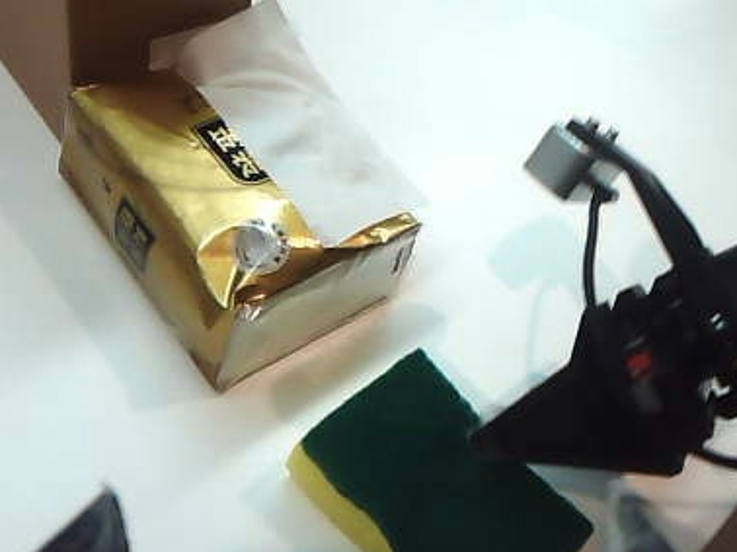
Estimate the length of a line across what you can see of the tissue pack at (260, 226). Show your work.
Real span: about 13.9 cm
Edges: (153, 74), (331, 328)
Apparent span = sqrt((331 - 153)^2 + (328 - 74)^2) = 310 px
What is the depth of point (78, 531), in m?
0.087
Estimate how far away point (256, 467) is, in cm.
35.4
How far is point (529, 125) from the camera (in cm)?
55.6
